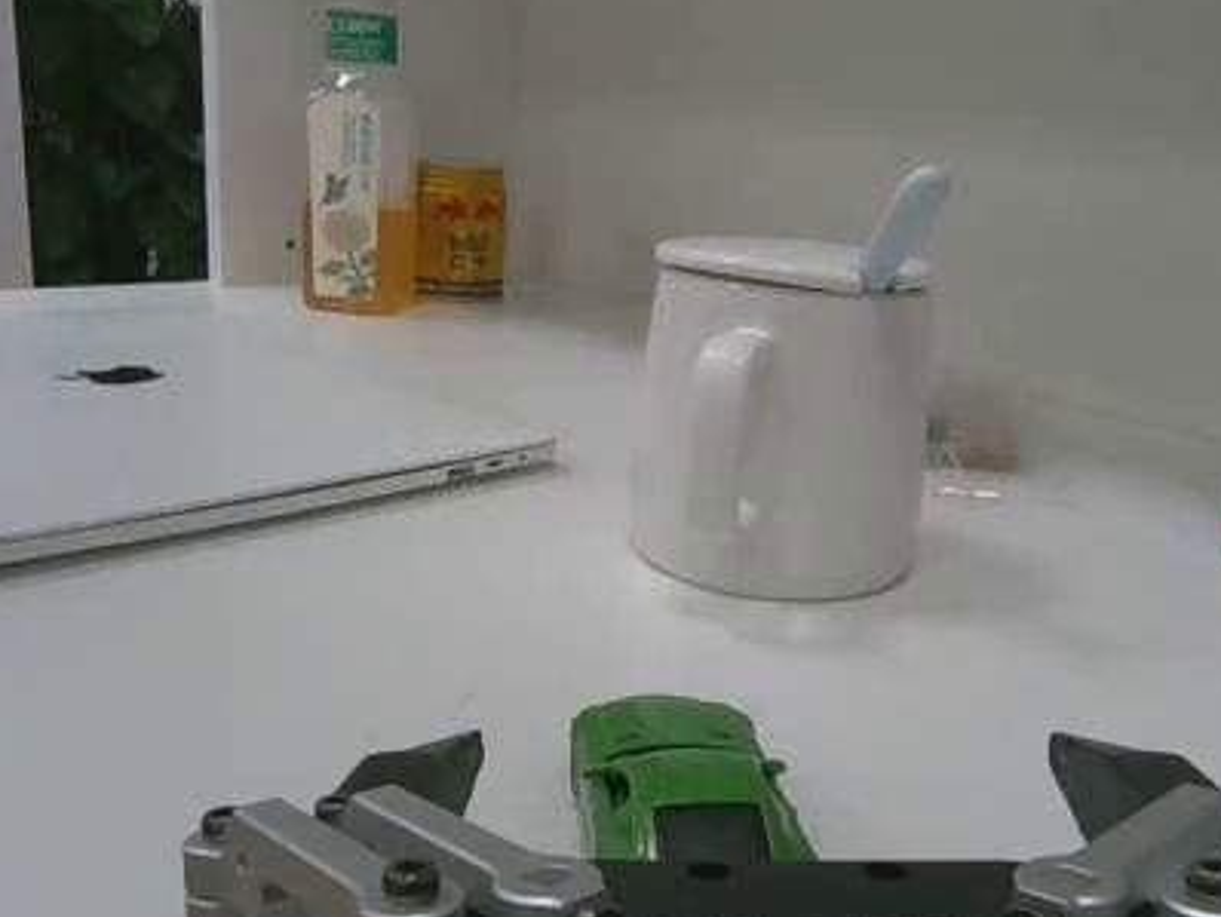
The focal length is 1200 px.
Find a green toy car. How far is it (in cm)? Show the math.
Pixel: (673, 771)
Edge pixels: (575, 780), (774, 780)
Apparent size = 774 - 575 = 199 px
Real size ≈ 3.5 cm
Depth = focal length * real size / apparent size = 1200 * 3.5 / 199 = 21.1 cm
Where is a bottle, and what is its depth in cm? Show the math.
Pixel: (360, 225)
Edge pixels: (308, 133), (412, 133)
Apparent size = 412 - 308 = 104 px
Real size ≈ 5.8 cm
Depth = focal length * real size / apparent size = 1200 * 5.8 / 104 = 66.9 cm
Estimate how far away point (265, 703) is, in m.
0.259
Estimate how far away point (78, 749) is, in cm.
23.5
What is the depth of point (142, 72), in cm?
230.9
